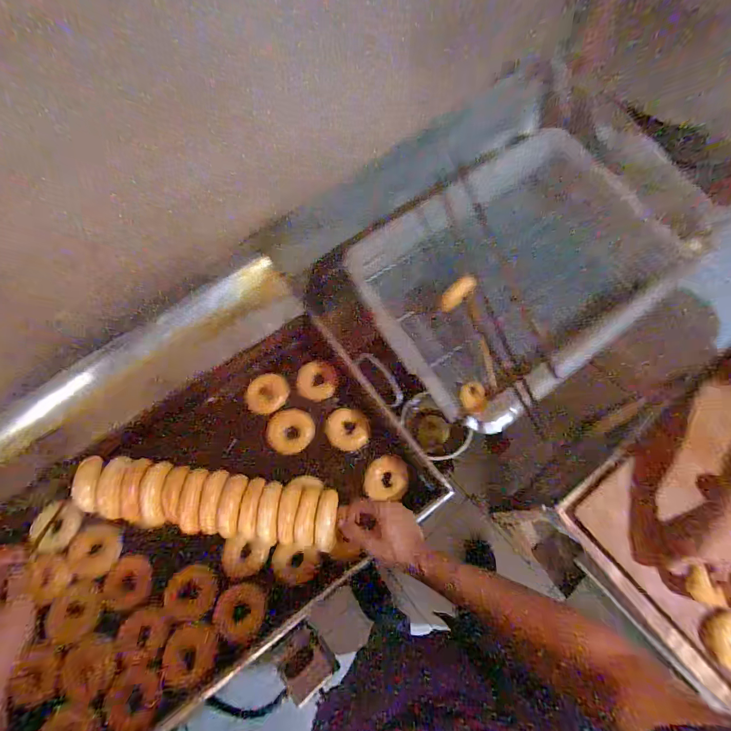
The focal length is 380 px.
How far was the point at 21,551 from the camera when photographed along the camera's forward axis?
460 millimetres

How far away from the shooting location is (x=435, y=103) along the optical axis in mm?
824

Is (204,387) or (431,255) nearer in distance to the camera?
(204,387)

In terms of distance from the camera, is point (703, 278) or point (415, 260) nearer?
point (703, 278)

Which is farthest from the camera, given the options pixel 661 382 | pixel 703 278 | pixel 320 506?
pixel 661 382

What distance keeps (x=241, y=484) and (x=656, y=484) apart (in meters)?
0.78

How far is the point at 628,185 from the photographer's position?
77.5cm

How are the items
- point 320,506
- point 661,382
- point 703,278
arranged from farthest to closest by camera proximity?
1. point 661,382
2. point 703,278
3. point 320,506

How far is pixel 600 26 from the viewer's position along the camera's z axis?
728mm

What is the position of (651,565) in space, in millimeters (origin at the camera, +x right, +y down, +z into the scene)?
(507, 355, 682)

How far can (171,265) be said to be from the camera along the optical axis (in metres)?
0.68

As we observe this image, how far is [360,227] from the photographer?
2.830ft

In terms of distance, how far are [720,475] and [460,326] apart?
1.754ft

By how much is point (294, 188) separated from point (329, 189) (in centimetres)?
7.8

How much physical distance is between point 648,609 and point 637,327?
0.52m

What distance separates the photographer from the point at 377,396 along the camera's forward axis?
824 millimetres

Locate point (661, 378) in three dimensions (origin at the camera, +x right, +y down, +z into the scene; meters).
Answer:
(0.583, 0.025, 0.756)

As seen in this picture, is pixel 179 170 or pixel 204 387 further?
pixel 204 387

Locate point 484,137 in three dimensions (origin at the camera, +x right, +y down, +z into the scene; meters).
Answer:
(0.257, -0.490, 0.828)

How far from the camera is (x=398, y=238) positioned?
2.879ft

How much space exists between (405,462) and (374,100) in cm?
73.8

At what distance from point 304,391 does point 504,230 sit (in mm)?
554

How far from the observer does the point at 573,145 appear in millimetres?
799
